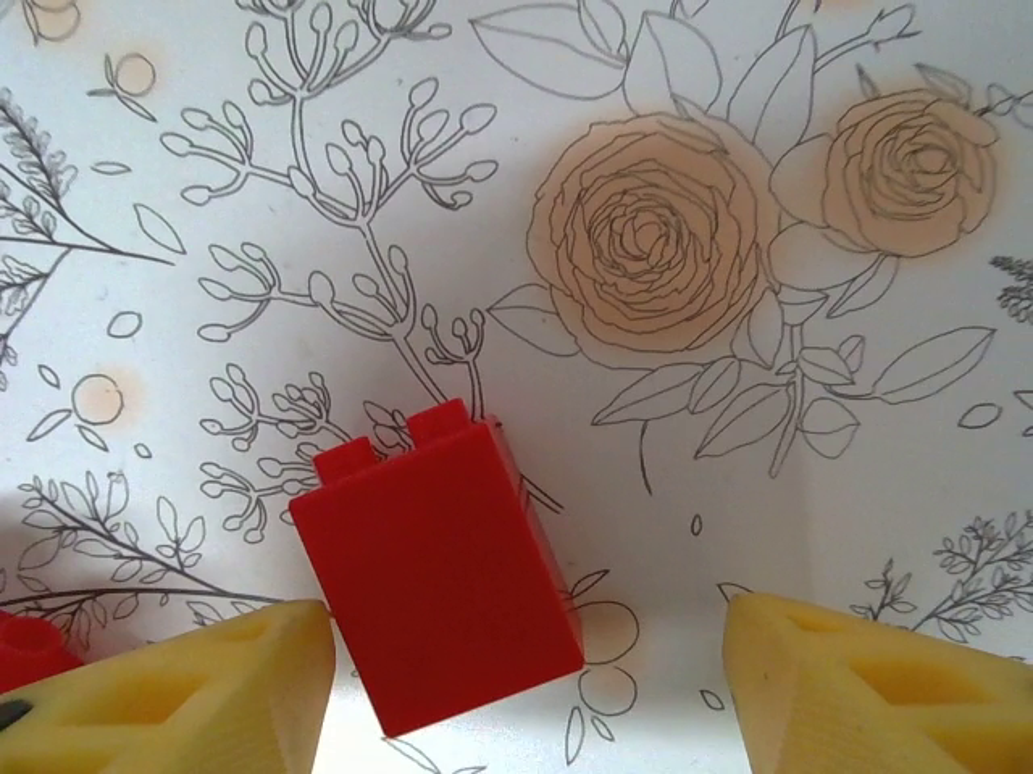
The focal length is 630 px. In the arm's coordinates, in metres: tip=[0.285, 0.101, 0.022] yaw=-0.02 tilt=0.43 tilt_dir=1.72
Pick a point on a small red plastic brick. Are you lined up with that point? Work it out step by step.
Small red plastic brick: at (425, 539)
Where the gripper would land: (529, 626)
Offset right in the image ≈ -0.014 m
Offset up in the image ≈ 0.015 m
Image right, in the arm's axes = (cos(yaw), sin(yaw)) = (cos(-0.02), sin(-0.02)) = (1.000, -0.020)
Image up, in the arm's axes = (-sin(yaw), cos(yaw)) = (0.020, 1.000)
Move = offset right * image right + offset up * image up = -0.014 * (1.000, -0.020) + 0.015 * (0.020, 1.000) = (-0.014, 0.015) m
Goal = tip + move = (0.285, 0.101) + (-0.014, 0.015) = (0.271, 0.116) m
Distance to move = sqrt((-0.014)^2 + 0.015^2) = 0.021 m
Lined up (within 0.02 m)? 0.021 >= 0.02, so no
